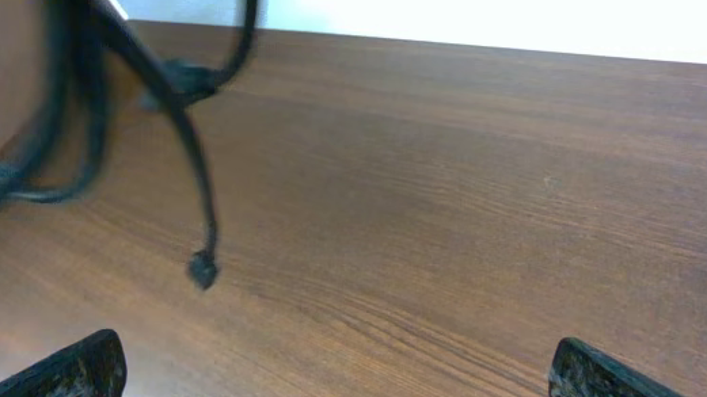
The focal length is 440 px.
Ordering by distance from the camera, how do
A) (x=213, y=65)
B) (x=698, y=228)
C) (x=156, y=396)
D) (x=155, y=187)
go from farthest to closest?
1. (x=213, y=65)
2. (x=155, y=187)
3. (x=156, y=396)
4. (x=698, y=228)

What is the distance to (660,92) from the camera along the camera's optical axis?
0.488m

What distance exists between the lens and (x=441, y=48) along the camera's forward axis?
0.623 metres

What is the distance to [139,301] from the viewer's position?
20.44 inches

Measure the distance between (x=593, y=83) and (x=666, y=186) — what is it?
15.4cm

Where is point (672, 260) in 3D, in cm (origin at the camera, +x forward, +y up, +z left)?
(39.0, -5.5, -27.9)

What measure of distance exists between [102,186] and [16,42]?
377 mm

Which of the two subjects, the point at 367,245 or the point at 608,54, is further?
the point at 608,54

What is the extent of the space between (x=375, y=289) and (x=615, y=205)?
0.813ft

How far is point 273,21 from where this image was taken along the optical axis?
75.0cm

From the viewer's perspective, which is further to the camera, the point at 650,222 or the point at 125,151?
the point at 125,151

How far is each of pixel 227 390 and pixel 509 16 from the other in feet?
1.765

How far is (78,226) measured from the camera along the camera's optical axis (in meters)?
0.623

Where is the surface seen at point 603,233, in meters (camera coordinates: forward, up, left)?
(0.419, -0.033, -0.235)

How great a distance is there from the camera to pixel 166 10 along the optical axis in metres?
0.861

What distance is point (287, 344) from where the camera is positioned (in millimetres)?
441

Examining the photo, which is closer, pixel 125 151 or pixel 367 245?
pixel 367 245

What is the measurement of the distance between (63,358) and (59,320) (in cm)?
57.5

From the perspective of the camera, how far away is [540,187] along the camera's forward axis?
1.520 ft

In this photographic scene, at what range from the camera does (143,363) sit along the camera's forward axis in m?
0.471

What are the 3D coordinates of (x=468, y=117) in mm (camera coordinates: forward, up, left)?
(541, 99, -140)

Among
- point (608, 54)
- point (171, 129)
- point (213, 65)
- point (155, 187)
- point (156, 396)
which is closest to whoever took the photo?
point (156, 396)

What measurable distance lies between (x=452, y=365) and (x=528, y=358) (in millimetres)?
64
